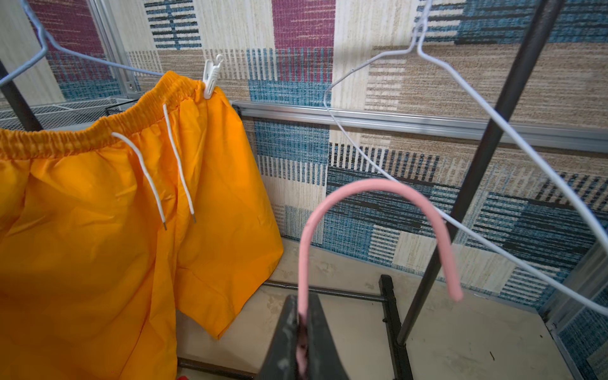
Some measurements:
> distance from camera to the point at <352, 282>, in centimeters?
56.2 cm
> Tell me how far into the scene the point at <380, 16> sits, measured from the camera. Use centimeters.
38.4 cm
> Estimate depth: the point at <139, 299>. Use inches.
15.5 in
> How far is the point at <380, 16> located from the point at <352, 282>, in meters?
0.549 m
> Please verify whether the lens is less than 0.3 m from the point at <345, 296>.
No
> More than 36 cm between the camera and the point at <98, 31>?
Yes
